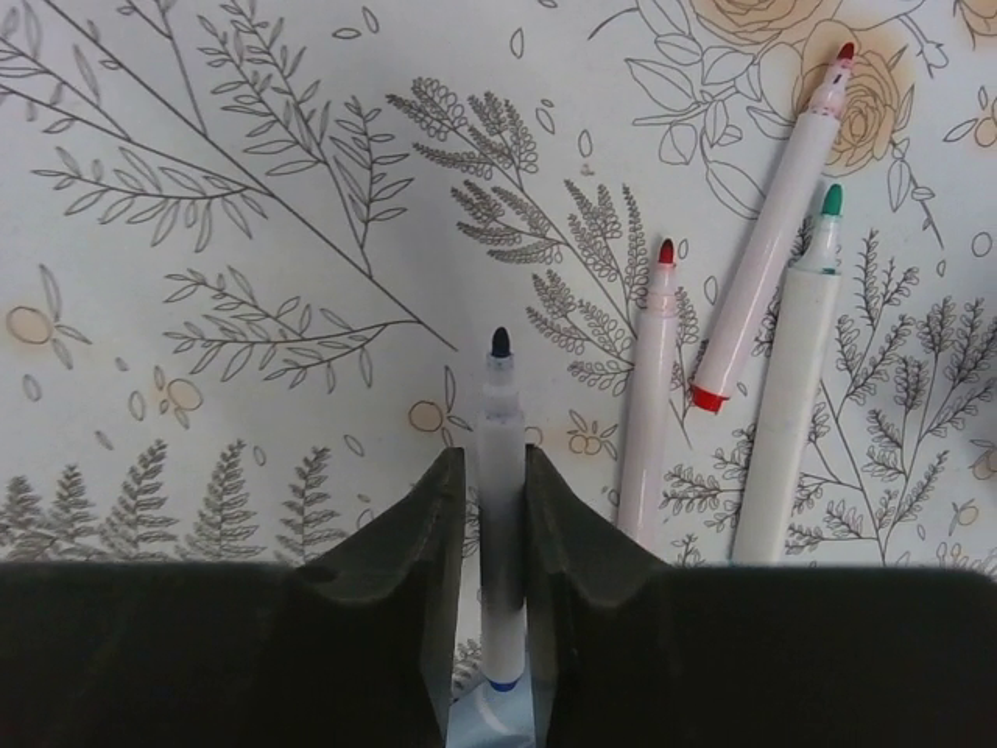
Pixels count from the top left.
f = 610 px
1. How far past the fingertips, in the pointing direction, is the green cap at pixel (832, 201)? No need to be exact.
0.04 m
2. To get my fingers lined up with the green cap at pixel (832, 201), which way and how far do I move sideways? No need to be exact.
right by 0.08 m
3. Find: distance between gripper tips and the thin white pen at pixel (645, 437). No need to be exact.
0.04 m
